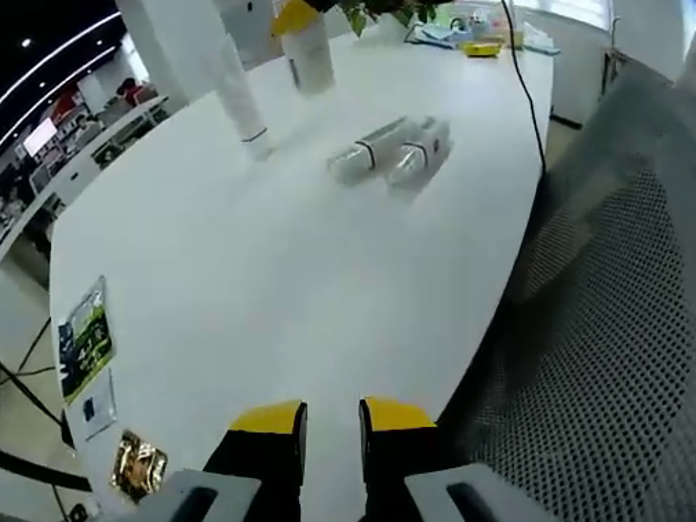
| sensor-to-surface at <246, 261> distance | 10.1 inches |
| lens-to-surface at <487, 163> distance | 11.1 inches |
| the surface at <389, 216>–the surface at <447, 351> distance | 5.2 inches |
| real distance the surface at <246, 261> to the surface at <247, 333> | 3.0 inches |
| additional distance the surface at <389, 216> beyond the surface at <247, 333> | 1.9 inches |
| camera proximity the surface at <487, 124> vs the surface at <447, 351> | the surface at <447, 351> |
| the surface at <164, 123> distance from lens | 32.5 inches |
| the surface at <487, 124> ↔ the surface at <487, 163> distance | 4.2 inches |
